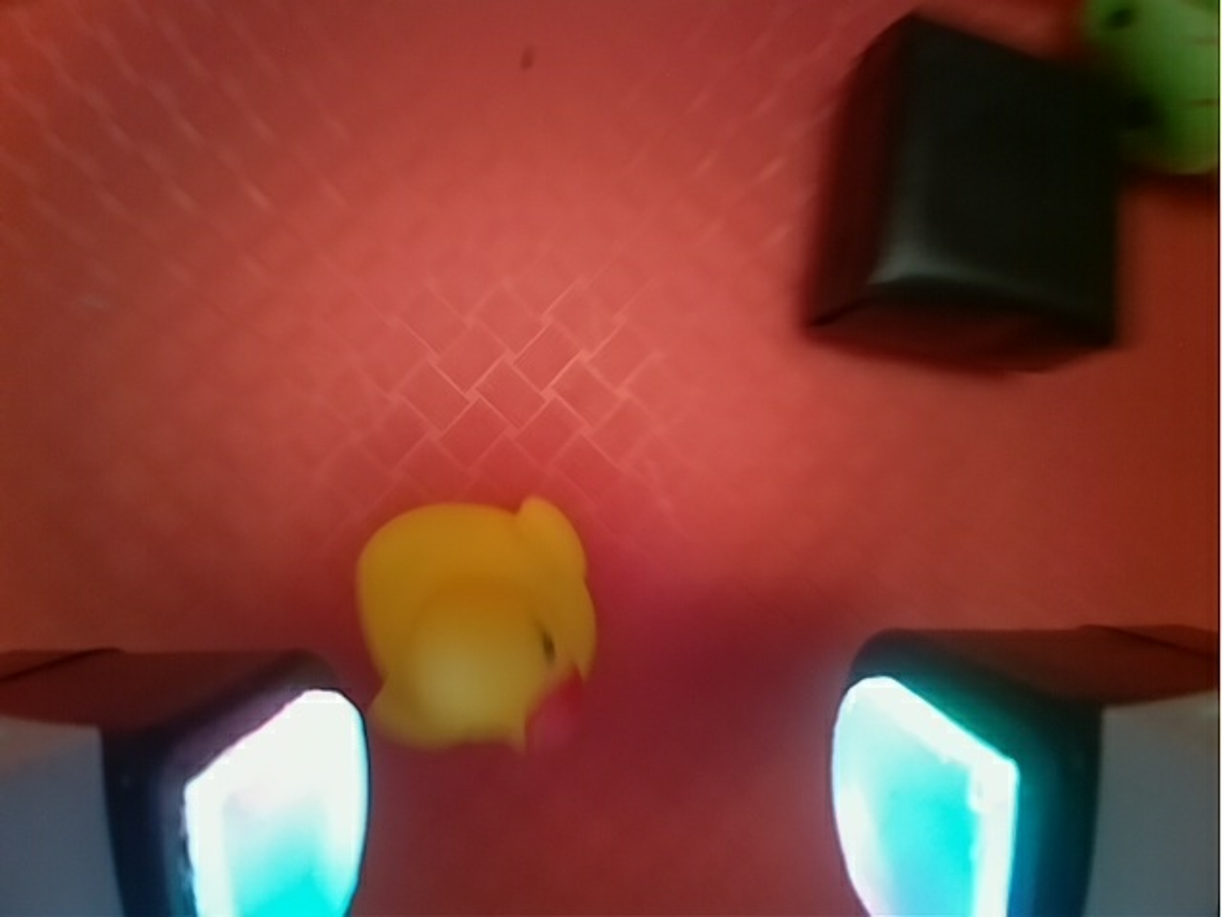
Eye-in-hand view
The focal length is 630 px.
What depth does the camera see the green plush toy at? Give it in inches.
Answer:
3.5 inches
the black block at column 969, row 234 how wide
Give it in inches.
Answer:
1.7 inches
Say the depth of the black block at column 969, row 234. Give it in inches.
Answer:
3.3 inches
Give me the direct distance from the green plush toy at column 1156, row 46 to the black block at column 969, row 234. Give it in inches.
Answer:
2.3 inches
